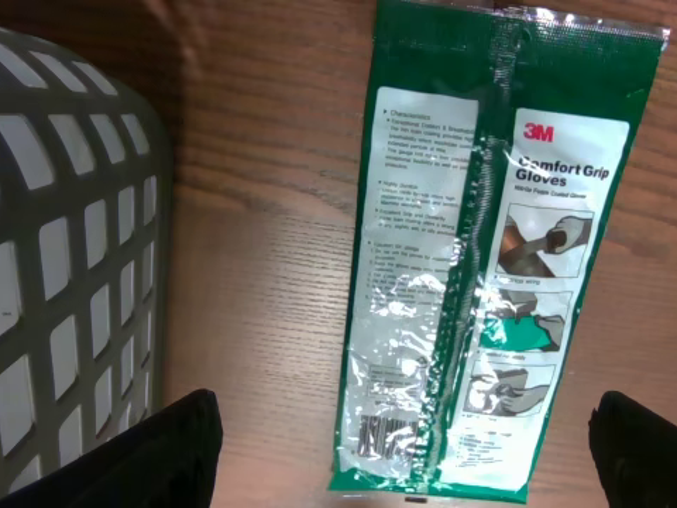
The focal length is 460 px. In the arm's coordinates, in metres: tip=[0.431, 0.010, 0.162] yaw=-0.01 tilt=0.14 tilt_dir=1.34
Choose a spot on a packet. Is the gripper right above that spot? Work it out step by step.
Packet: pixel (509, 86)
Going straight down, the gripper lands at: (390, 223)
Gap right in the image ≈ 0.058 m
Gap up in the image ≈ 0.070 m
Image right, in the arm's axes = (cos(yaw), sin(yaw)) = (cos(-0.01), sin(-0.01)) = (1.000, -0.010)
Image up, in the arm's axes = (-sin(yaw), cos(yaw)) = (0.010, 1.000)
Move = gap right × image right + gap up × image up = 0.058 × (1.000, -0.010) + 0.070 × (0.010, 1.000) = (0.059, 0.069) m
Goal = tip + move = (0.431, 0.010) + (0.059, 0.069) = (0.490, 0.079) m
Length of the move = √(0.059² + 0.069²) = 0.091 m
Lined up (within 0.02 m)? 0.091 ≥ 0.02, so no
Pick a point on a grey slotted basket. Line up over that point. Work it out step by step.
Grey slotted basket: pixel (58, 147)
Going straight down, the gripper lands at: (390, 223)
Gap right in the image ≈ -0.099 m
Gap up in the image ≈ 0.048 m
Image right, in the arm's axes = (cos(yaw), sin(yaw)) = (cos(-0.01), sin(-0.01)) = (1.000, -0.010)
Image up, in the arm's axes = (-sin(yaw), cos(yaw)) = (0.010, 1.000)
Move = gap right × image right + gap up × image up = -0.099 × (1.000, -0.010) + 0.048 × (0.010, 1.000) = (-0.099, 0.049) m
Goal = tip + move = (0.431, 0.010) + (-0.099, 0.049) = (0.332, 0.059) m
Length of the move = √((-0.099)² + 0.049²) = 0.110 m
Already lined up (within 0.02 m)? 0.110 ≥ 0.02, so no
